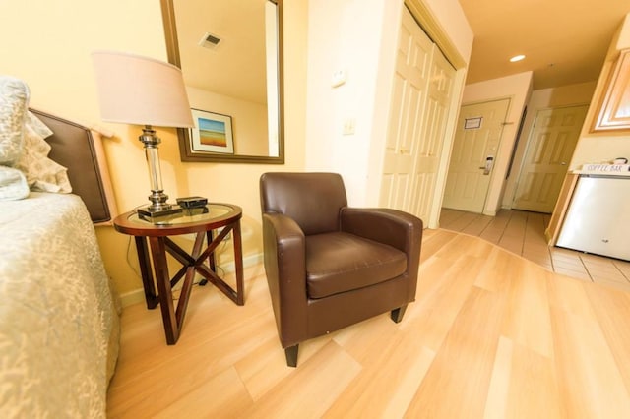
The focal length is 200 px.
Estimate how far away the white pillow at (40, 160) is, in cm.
76.2
